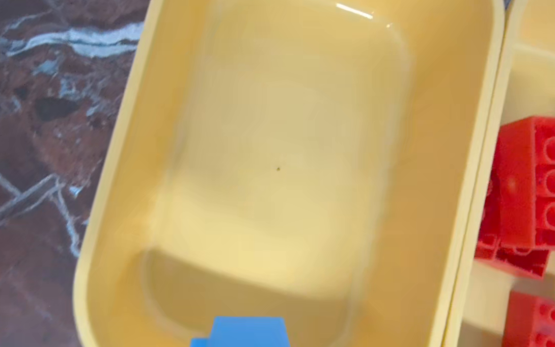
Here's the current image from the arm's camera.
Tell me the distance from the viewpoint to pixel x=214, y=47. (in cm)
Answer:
Around 22.6 centimeters.
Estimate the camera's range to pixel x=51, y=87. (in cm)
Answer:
Around 21.0 centimeters.
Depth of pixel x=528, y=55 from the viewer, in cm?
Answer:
It's about 25.7 centimeters away.
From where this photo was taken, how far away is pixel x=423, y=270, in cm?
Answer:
17.5 centimeters.
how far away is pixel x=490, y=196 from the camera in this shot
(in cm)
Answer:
Somewhere near 21.6 centimeters.
